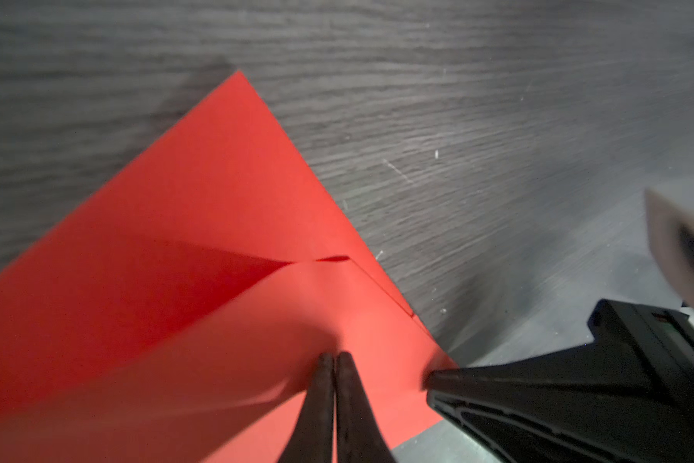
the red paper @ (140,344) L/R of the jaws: Left
